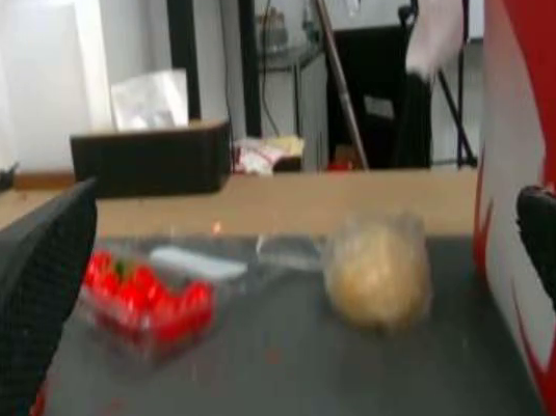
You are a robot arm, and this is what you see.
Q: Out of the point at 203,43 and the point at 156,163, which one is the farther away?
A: point at 203,43
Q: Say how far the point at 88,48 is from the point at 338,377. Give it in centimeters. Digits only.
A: 64.3
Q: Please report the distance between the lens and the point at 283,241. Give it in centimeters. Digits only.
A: 57.0
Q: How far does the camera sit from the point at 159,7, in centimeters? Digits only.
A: 100.0
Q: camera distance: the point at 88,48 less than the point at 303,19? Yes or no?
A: Yes.
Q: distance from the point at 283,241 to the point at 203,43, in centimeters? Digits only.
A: 58.8
